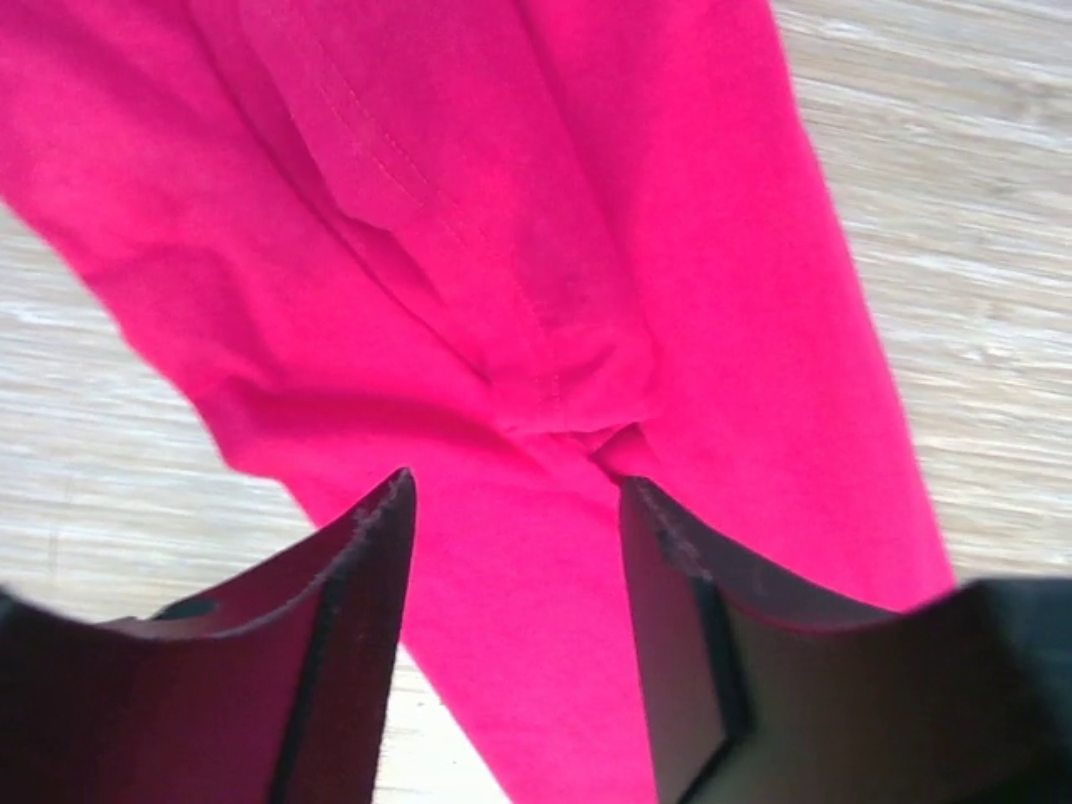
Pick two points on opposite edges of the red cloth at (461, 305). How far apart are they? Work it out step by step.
Real size ≈ 21.2 cm
Edges: (261, 475), (776, 39)
Size in the image = √((776 − 261)² + (475 − 39)²) = 675 px
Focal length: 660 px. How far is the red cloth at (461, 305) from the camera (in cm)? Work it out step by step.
Depth = focal length × real size ÷ size in the image = 660 × 21.2 ÷ 675 = 20.7 cm
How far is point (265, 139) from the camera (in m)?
0.192
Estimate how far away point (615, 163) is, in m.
0.198
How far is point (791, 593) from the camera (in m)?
0.080
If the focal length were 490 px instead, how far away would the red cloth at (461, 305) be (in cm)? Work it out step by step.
Depth = focal length × real size ÷ size in the image = 490 × 21.2 ÷ 675 = 15.4 cm
